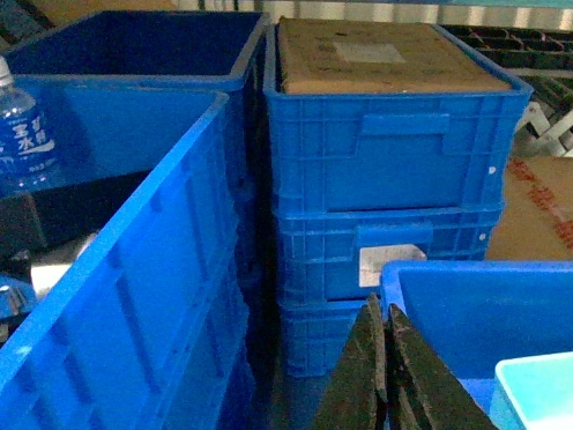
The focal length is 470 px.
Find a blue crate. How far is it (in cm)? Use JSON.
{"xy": [348, 150], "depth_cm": 56.6}
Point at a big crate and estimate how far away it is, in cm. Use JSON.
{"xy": [333, 254], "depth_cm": 64.0}
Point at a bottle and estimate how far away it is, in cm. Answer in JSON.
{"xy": [9, 124], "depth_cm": 45.7}
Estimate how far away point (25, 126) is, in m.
0.467
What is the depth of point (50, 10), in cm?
92.2
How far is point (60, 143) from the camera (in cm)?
55.2
